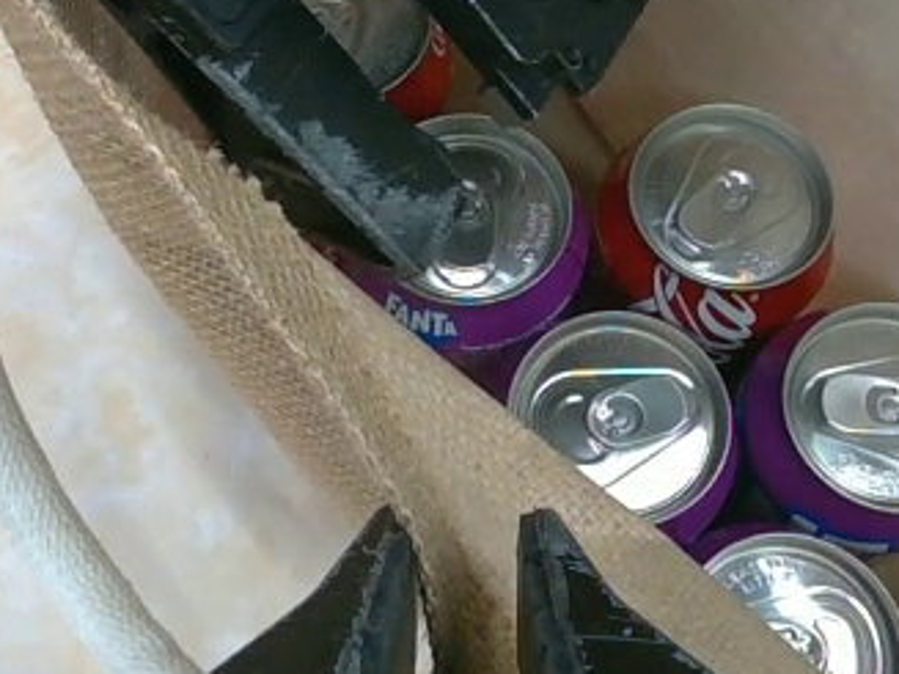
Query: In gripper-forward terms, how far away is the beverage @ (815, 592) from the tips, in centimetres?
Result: 5 centimetres
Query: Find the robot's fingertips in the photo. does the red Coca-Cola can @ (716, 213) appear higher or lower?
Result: higher
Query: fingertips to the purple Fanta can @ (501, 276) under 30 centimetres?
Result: yes
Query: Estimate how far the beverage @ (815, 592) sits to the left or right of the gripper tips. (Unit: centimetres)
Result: 8 centimetres to the right
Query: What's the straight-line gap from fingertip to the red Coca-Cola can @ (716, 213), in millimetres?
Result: 155 millimetres
